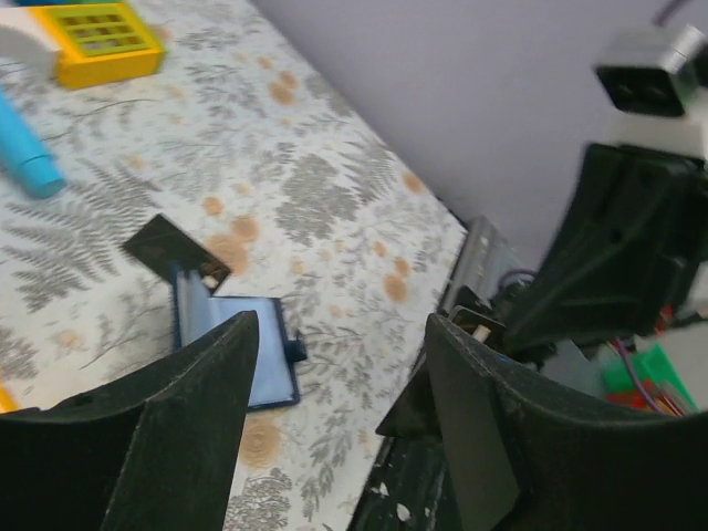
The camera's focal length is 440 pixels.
1. If someone blew on the blue cylinder @ (x=25, y=157) from the side facing the middle of the photo, which way would it drift in the image, right or left? Answer in JSON.
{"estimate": "left"}
2. In a left-right flipped copy of this image, is the gripper to the right or left of the yellow block @ (x=82, y=66)? Answer in JSON.
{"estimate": "left"}
3. Rotating the image by a full turn, which half holds the floral cloth @ (x=235, y=143), right or left? Answer in JSON.
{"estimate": "left"}
